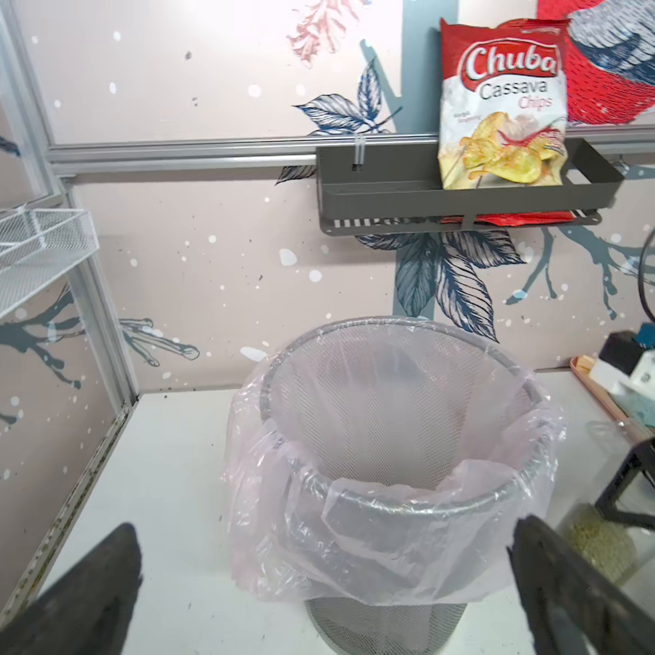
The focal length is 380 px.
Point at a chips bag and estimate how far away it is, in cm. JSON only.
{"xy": [502, 65], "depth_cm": 50.2}
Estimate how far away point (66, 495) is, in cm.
60.8
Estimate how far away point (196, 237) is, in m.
0.658
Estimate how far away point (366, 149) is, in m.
0.557
